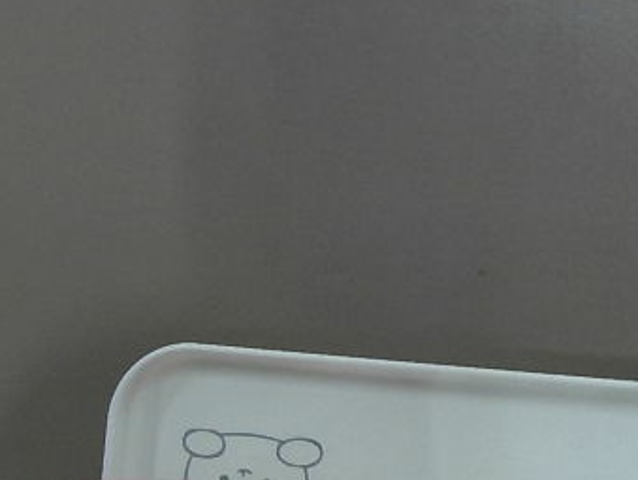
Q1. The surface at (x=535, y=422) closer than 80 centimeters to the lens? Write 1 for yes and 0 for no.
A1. 1

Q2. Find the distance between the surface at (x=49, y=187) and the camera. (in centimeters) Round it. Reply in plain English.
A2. Along the camera's viewing axis, the surface at (x=49, y=187) is 40 centimeters out.

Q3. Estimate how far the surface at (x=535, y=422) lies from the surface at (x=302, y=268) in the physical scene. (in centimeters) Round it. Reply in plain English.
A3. The surface at (x=302, y=268) and the surface at (x=535, y=422) sit about 12 centimeters from each other.

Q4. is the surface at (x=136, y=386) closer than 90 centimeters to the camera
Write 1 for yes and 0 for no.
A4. 1

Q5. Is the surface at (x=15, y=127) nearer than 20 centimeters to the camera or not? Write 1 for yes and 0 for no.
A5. 0

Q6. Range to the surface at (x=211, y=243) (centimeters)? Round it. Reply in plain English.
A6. The range from the camera to the surface at (x=211, y=243) is 38 centimeters.

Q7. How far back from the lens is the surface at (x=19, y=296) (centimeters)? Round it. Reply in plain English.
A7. In this image, the depth of the surface at (x=19, y=296) is roughly 40 centimeters.

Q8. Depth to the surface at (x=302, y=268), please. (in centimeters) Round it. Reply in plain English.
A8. The surface at (x=302, y=268) sits 37 centimeters from the camera.

